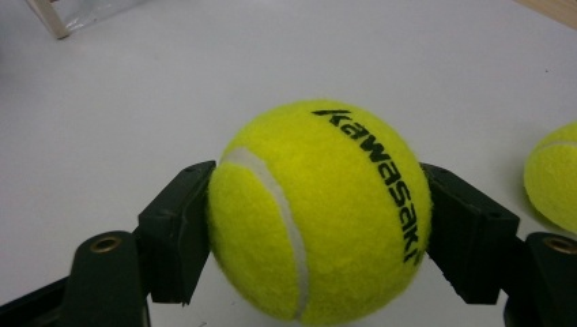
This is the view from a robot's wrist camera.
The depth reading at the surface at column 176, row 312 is 15.4 centimetres.
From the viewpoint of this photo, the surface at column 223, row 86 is 22.9 centimetres away.
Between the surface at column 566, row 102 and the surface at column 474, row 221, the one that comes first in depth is the surface at column 474, row 221.
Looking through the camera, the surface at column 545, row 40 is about 25.5 centimetres away.
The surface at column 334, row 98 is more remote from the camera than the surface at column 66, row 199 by 4.1 centimetres.
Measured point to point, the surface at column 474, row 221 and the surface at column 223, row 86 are 20.0 centimetres apart.
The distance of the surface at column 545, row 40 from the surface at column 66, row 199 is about 39.1 centimetres.
